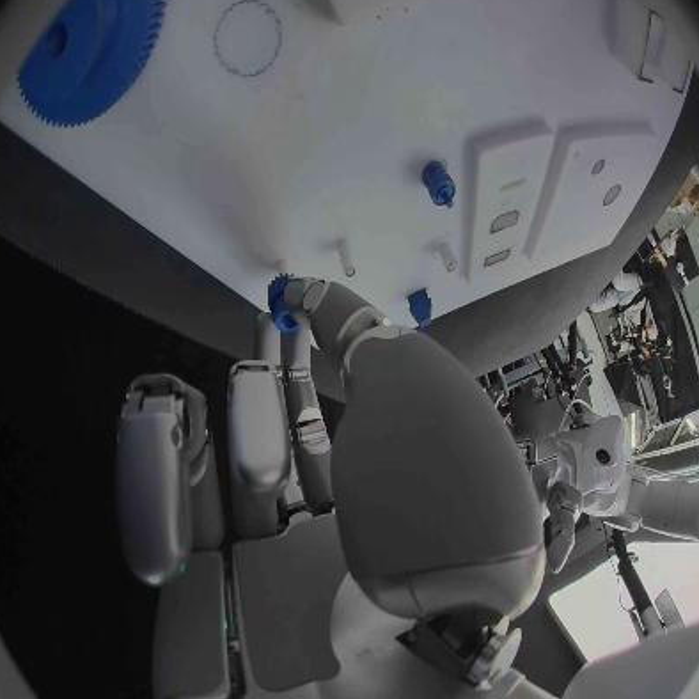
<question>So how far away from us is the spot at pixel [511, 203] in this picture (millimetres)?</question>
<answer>126 mm</answer>
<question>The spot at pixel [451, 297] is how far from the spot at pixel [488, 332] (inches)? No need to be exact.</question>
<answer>7 in</answer>
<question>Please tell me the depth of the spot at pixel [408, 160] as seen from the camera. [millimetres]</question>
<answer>104 mm</answer>
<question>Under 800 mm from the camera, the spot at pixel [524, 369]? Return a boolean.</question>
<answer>false</answer>
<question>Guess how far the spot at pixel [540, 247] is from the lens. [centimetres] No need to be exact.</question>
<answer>17 cm</answer>
